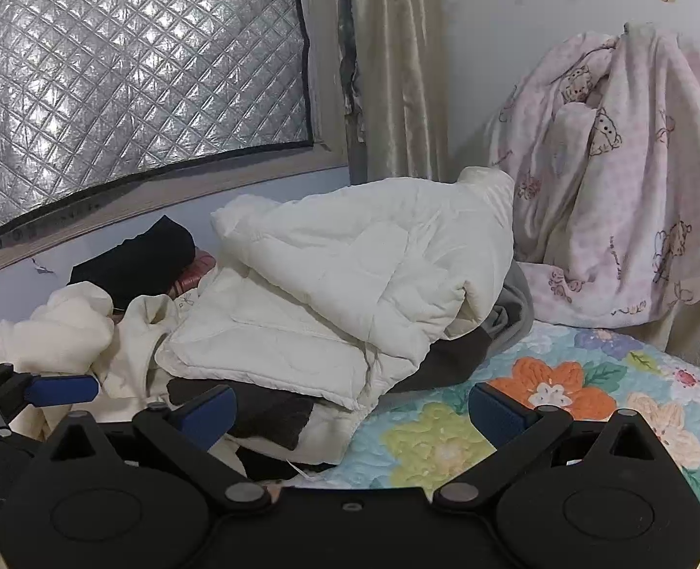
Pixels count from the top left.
Input: What's the camera depth reading for the spot at pixel (581, 187)? No need to be exact.
Output: The depth of the spot at pixel (581, 187) is 566 millimetres.
Input: What's the camera depth reading for the spot at pixel (594, 191)? No need to be exact.
Output: The depth of the spot at pixel (594, 191) is 536 millimetres.
Input: What's the camera depth reading for the spot at pixel (381, 313)? No need to be exact.
Output: The depth of the spot at pixel (381, 313) is 327 millimetres.
Input: What's the camera depth reading for the spot at pixel (68, 387)? No need to be exact.
Output: The depth of the spot at pixel (68, 387) is 167 millimetres.
Input: What's the camera depth reading for the spot at pixel (316, 427)? No need to be exact.
Output: The depth of the spot at pixel (316, 427) is 357 millimetres.
Input: What's the camera depth reading for the spot at pixel (195, 87)? No need to be exact.
Output: The depth of the spot at pixel (195, 87) is 784 millimetres.
Input: Say how far the spot at pixel (581, 187) is from the spot at pixel (594, 191). No need to be exact.
Output: The segment joining the spot at pixel (581, 187) and the spot at pixel (594, 191) has a length of 34 millimetres.
